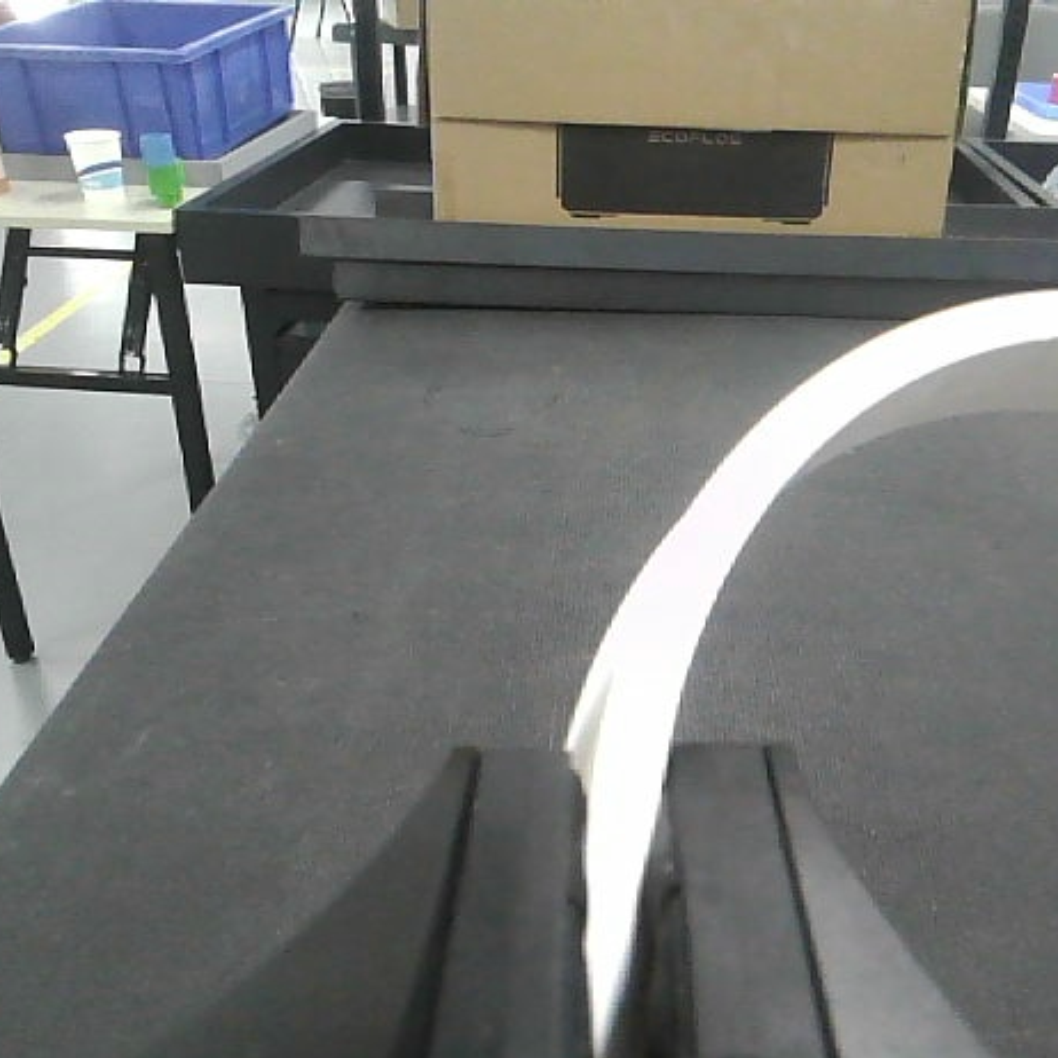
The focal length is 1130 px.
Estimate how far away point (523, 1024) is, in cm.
7.1
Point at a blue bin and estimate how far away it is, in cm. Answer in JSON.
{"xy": [133, 67], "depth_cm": 154.6}
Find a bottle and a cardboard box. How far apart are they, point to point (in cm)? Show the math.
Bottle: pixel (163, 170), depth ≈ 147.6 cm
Cardboard box: pixel (766, 115), depth ≈ 99.4 cm
Offset across the image ≈ 71.4 cm
Depth offset = 147.6 - 99.4 = 48.2 cm
Distance = √(offset across the image² + depth offset²) = √(71.4² + 48.2²) = 86.1 cm
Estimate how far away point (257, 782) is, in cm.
49.9
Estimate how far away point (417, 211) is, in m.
1.23
